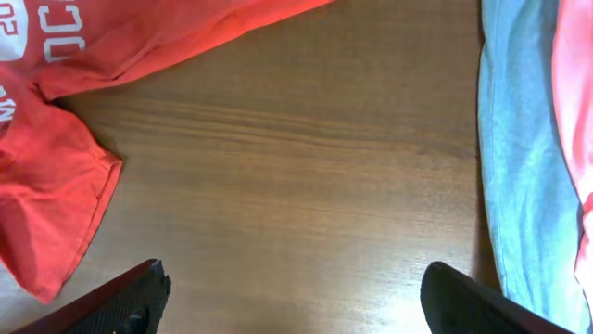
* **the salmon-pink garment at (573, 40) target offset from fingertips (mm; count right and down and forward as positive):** [+274, -62, +250]
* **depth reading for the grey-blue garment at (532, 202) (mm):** 308
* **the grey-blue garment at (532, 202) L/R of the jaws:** right
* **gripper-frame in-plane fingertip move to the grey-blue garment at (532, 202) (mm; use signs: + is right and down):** [+246, +91]
